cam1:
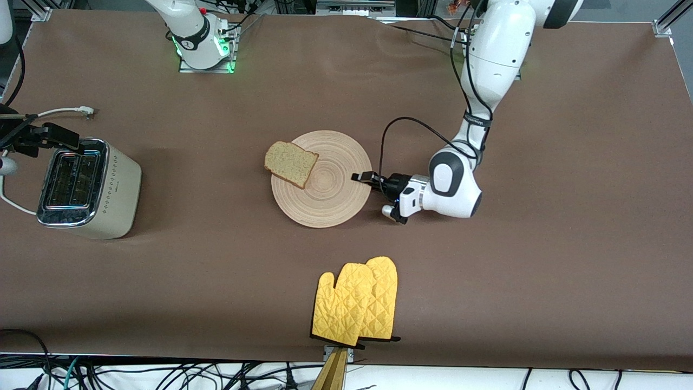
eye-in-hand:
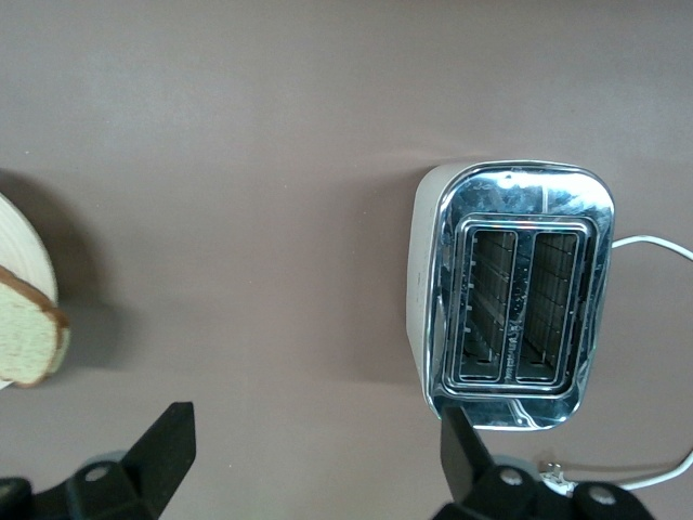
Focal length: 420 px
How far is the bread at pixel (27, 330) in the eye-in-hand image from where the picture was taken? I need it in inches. Somewhere near 19.8 inches.
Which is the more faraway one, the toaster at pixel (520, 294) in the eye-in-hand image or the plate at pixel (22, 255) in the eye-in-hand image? I think the plate.
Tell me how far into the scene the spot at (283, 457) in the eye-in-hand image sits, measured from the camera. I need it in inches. The spot at (283, 457) in the eye-in-hand image sits about 24.2 inches away.
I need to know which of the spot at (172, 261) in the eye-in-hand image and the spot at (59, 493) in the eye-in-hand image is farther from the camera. The more distant is the spot at (172, 261) in the eye-in-hand image.
